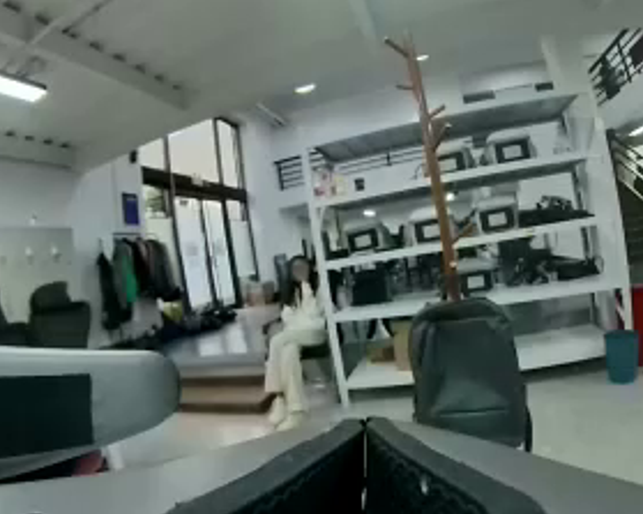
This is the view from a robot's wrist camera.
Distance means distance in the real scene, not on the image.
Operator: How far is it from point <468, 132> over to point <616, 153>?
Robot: The distance is about 480.0 centimetres.
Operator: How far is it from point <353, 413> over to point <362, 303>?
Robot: The distance is about 78.3 centimetres.
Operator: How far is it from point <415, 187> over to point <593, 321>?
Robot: The distance is about 177.2 centimetres.
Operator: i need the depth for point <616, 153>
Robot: That's 474.2 centimetres.
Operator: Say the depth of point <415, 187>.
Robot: I'd say 215.9 centimetres.
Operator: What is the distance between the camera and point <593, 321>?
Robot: The depth is 220.2 centimetres.
